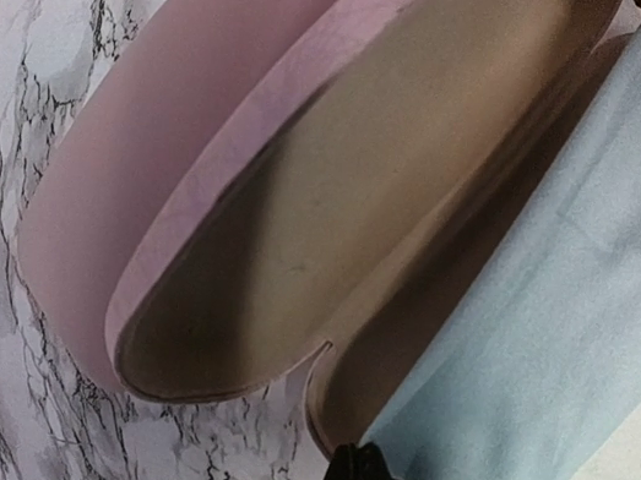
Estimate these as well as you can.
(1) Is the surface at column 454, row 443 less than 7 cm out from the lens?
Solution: nope
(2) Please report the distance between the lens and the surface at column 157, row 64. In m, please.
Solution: roughly 0.097 m
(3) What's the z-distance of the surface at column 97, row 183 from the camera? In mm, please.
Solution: roughly 102 mm
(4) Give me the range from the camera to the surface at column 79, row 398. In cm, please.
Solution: roughly 14.7 cm
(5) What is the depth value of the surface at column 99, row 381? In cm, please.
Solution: roughly 10.5 cm
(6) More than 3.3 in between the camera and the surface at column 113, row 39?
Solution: yep
